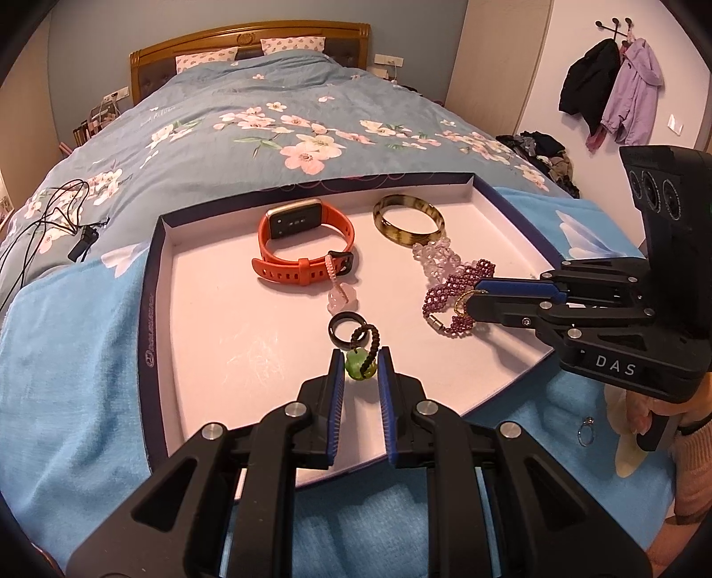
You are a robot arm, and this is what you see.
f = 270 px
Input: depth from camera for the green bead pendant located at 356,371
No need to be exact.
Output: Roughly 12cm.
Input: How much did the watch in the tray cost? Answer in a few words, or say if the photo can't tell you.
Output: Can't tell from the photo
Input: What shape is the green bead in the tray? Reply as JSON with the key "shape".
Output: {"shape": "round"}
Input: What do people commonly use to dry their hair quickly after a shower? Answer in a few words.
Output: A hair dryer
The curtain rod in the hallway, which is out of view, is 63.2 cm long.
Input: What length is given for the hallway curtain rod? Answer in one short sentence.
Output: The hallway curtain rod is 63.2 cm long.
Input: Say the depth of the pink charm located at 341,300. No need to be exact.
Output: Roughly 16cm.
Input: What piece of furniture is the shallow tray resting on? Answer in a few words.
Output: On the bed
